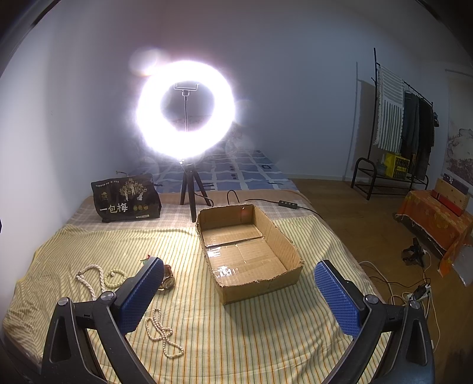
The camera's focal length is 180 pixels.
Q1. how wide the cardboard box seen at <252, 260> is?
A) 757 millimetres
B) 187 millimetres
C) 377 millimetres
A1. B) 187 millimetres

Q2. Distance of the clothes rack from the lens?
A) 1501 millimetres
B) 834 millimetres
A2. A) 1501 millimetres

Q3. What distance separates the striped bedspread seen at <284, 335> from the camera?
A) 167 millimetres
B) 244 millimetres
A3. B) 244 millimetres

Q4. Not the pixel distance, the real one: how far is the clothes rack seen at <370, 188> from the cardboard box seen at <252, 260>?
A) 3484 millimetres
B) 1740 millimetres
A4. B) 1740 millimetres

